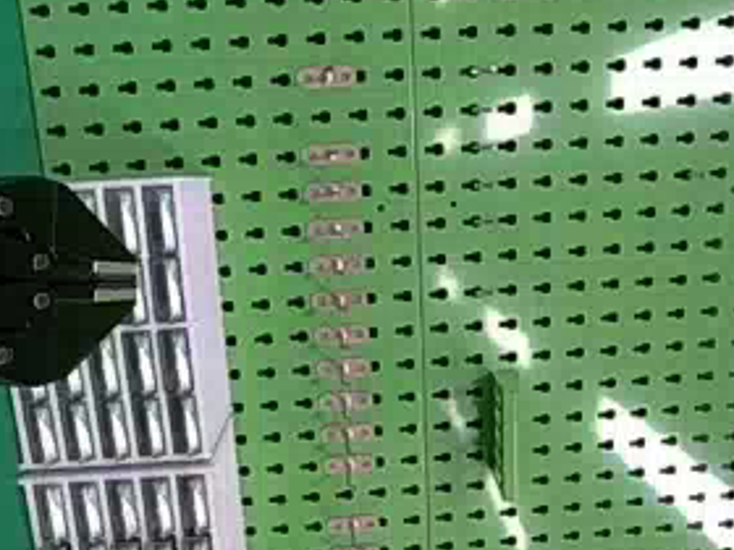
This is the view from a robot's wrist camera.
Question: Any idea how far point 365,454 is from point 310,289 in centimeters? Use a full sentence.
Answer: Point 365,454 and point 310,289 sit about 26.0 centimetres from each other.

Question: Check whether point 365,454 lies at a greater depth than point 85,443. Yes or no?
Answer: Yes.

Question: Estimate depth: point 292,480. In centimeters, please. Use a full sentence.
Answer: The camera's distance to point 292,480 comes out to 83.5 centimetres.

